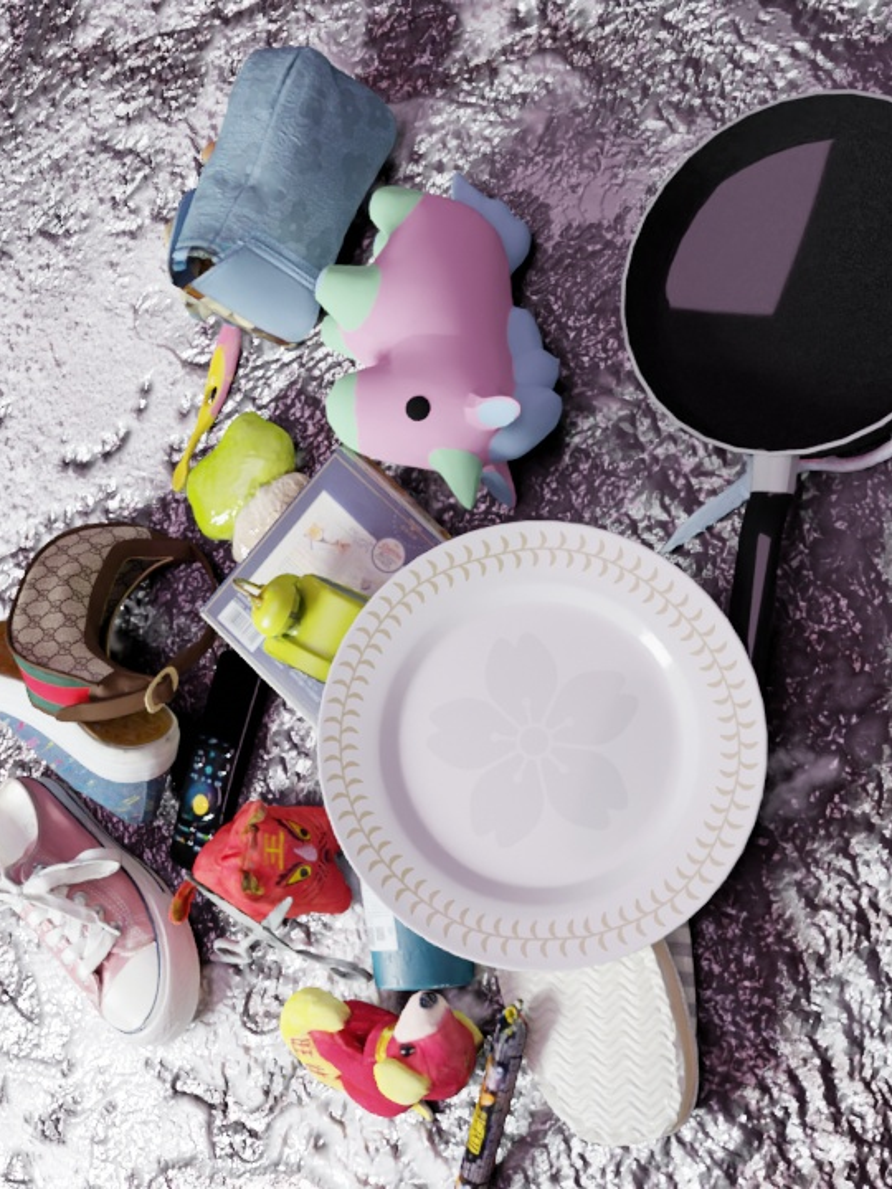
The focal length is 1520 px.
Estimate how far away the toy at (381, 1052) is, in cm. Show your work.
Opposite edges: (280, 1033), (482, 1040)
Actual size ~ 11.8 cm
Size in pixels = sqrt((482 - 280)**2 + (1040 - 1033)**2) = 202 px
Distance from the camera = focal length * actual size / size in pixels = 1520 * 11.8 / 202 = 88.8 cm
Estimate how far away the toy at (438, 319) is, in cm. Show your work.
Opposite edges: (459, 175), (459, 504)
Actual size ~ 20.5 cm
Size in pixels = 504 - 175 = 329 px
Distance from the camera = focal length * actual size / size in pixels = 1520 * 20.5 / 329 = 94.7 cm
